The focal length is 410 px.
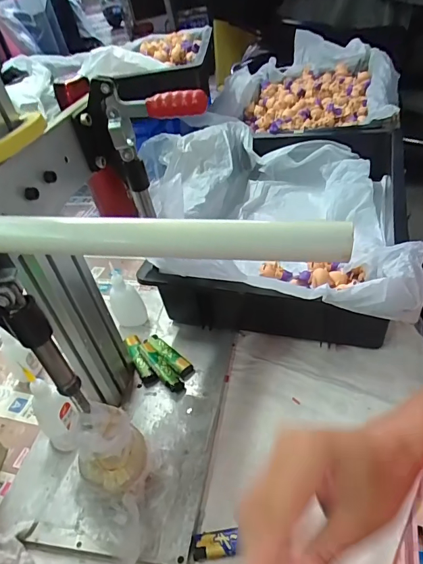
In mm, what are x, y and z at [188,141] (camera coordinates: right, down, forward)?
(-37, -229, 678)

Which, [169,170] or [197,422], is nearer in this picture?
[197,422]

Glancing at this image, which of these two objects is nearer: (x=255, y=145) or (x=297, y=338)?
(x=297, y=338)

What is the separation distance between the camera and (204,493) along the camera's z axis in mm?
396

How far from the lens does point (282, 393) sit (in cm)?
46.7

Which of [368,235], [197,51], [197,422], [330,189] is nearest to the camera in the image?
[197,422]

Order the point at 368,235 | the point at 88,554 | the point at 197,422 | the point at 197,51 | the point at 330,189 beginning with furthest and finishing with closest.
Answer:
1. the point at 197,51
2. the point at 330,189
3. the point at 368,235
4. the point at 197,422
5. the point at 88,554

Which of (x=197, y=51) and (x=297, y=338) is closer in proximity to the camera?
(x=297, y=338)

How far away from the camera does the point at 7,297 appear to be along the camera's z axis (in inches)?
9.94

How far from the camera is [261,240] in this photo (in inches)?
8.03

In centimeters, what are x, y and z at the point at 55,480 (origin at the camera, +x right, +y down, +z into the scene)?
(-16.0, 20.3, 42.6)

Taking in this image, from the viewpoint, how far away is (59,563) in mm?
372

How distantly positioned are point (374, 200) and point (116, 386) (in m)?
0.496

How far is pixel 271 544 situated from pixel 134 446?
0.643 feet

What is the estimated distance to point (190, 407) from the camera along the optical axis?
1.524 ft

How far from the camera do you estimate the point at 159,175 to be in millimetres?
813

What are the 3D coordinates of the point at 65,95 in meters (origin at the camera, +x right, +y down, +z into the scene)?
(-0.237, -0.303, 0.674)

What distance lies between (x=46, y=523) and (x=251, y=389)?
24.4 centimetres

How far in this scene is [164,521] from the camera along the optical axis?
1.237ft

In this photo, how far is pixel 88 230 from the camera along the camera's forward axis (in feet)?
0.716

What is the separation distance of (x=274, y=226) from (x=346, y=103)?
0.746m

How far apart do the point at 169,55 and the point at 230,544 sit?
852mm

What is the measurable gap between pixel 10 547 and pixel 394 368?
1.398ft
